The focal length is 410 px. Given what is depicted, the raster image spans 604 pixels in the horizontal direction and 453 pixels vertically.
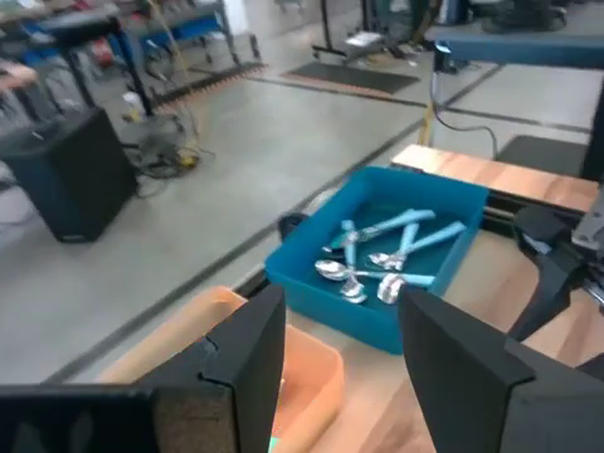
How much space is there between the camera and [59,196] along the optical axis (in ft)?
7.121

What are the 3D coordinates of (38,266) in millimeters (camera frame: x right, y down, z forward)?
(-1486, 224, 2288)

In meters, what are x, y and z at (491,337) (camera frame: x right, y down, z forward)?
(0.034, 0.020, 0.073)

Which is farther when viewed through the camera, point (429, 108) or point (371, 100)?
point (371, 100)

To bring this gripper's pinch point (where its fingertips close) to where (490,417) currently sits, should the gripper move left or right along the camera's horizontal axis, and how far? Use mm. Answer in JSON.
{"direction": "right", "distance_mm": 18}

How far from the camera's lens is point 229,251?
2112 millimetres

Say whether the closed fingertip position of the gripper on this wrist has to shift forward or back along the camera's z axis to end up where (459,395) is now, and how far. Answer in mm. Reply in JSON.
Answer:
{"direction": "back", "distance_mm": 38}

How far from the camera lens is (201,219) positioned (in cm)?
239.2

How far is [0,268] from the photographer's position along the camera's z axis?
7.634 feet

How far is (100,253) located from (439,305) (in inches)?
98.08

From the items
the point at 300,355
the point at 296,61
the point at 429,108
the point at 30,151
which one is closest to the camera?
the point at 300,355

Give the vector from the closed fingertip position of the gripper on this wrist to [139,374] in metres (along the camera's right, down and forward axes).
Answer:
(-0.174, 0.128, 0.297)

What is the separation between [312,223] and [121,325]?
1.579 m

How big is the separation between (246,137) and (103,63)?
2513mm

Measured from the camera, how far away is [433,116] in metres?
1.091

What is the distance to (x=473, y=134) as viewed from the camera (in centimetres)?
269.3

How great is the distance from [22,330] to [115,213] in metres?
0.885

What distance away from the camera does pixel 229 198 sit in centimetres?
254.3

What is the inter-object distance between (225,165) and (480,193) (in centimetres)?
254.1

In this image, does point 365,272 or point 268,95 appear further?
point 268,95

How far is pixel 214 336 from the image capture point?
0.244ft

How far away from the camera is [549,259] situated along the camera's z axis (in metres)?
0.310

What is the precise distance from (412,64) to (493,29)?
345.9 centimetres

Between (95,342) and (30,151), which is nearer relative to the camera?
(95,342)

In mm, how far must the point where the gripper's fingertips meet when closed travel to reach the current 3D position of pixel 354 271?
413

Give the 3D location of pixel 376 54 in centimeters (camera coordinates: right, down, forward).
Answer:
(81.4, -186.8, 443.5)

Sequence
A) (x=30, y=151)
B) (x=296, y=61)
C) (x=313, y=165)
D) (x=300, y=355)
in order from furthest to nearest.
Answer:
(x=296, y=61)
(x=313, y=165)
(x=30, y=151)
(x=300, y=355)
